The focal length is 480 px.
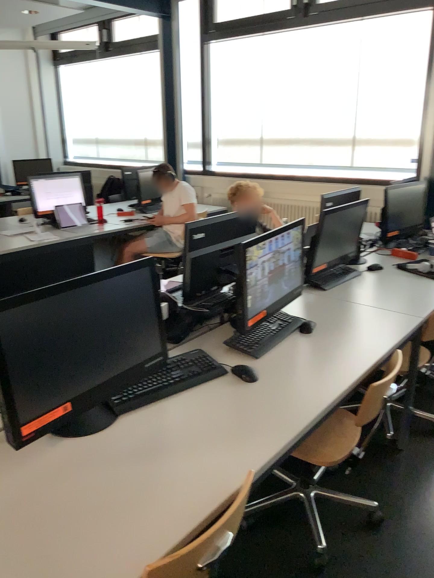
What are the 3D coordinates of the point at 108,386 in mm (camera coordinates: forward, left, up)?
(1538, 343, -331)

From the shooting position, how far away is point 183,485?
1.22 m

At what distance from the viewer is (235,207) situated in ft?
8.64

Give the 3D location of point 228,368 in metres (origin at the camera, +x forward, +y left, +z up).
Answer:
(1.82, -0.05, -0.32)

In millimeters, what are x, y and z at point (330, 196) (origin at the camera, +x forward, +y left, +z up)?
(2883, -682, 517)

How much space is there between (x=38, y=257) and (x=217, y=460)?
93 cm

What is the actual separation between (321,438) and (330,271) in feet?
4.00

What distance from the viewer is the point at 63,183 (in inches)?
190

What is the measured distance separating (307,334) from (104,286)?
1.03 metres

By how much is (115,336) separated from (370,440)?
167cm

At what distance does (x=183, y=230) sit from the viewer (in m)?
2.28

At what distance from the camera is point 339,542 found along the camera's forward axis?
1.94 meters

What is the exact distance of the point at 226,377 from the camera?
177 cm

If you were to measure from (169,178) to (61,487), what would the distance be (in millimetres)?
3800

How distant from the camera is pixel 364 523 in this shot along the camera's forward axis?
2.03 metres

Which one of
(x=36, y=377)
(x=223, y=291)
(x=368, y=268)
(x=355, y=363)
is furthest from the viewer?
(x=368, y=268)

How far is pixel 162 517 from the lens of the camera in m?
1.12

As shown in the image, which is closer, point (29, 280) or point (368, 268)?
point (29, 280)

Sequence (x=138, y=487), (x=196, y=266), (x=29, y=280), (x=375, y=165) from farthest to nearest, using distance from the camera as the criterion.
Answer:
(x=375, y=165), (x=196, y=266), (x=29, y=280), (x=138, y=487)

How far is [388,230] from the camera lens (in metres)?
3.67

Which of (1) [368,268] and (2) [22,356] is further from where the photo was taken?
(1) [368,268]

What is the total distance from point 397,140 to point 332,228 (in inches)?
93.4

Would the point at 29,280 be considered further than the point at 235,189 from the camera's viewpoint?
No
